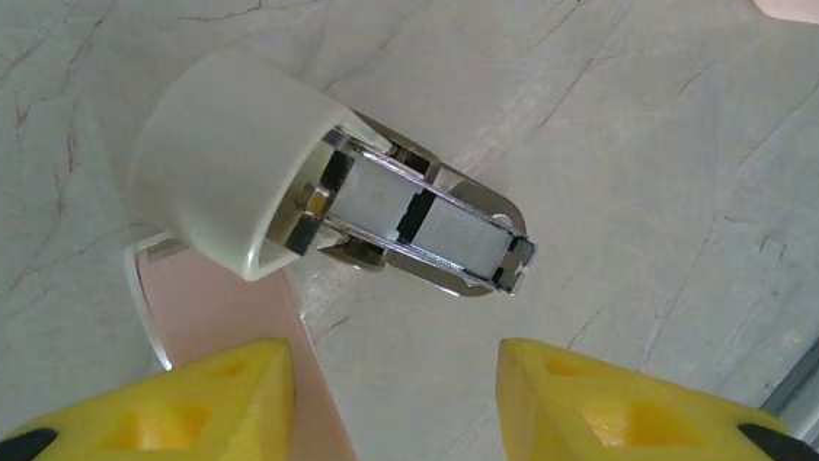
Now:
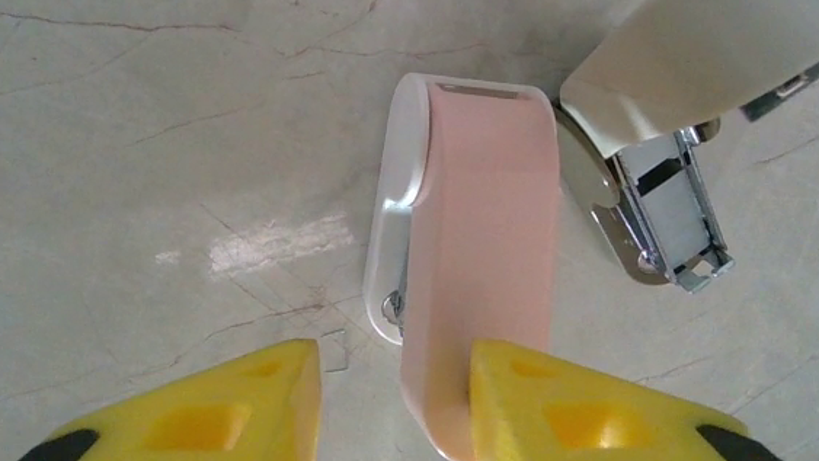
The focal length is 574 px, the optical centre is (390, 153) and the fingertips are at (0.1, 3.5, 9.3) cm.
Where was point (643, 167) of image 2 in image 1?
[395, 216]
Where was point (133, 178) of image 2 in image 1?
out of view
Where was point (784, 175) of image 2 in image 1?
[568, 124]
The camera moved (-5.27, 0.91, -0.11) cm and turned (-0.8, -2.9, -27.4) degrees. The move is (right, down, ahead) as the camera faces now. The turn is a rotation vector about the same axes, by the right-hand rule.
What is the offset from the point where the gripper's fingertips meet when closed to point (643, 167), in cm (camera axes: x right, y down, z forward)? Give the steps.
In image 1: (395, 216)
Lens distortion: small
With the camera's turn undone = (395, 216) rotated by (0.8, 2.9, 27.4) degrees = (395, 210)
Parallax in x = 395 − 643 = -248 px
Pixels from centre = 395 − 390 = 5 px
Depth = (focal length × move right − pixels from centre × move ahead) / parallax = (574 × (-5.27) − 5 × (-0.11)) / (-248) = (-3024.98 − (-0.55)) / (-248) = -3024.43 / (-248) = 12.2 cm
Right of the camera = (x − centre x) × depth / focal length = (643 − 390) × 12.2 / 574 = 5.4 cm
Down from the camera = (y − centre y) × depth / focal length = (167 − 153) × 12.2 / 574 = 0.3 cm
Offset = (right, down, depth) − fingertips = (5.4, 0.3, 12.2) − (0.1, 3.5, 9.3) = (5.3, -3.2, 2.9) cm
If I closed now, would that point be between the fingertips? no
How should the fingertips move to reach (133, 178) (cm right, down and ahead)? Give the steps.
In image 1: out of view, so can't triangulate
Depth ≈ 11.6 cm
Right of the camera = (x − centre x) × depth / focal length = (133 − 390) × 11.6 / 574 = -5.2 cm
Down from the camera = (y − centre y) × depth / focal length = (178 − 153) × 11.6 / 574 = 0.5 cm
Offset = (right, down, depth) − fingertips = (-5.2, 0.5, 11.6) − (0.1, 3.5, 9.3) = (-5.3, -3.0, 2.3) cm
If I closed now, would that point be between the fingertips? no
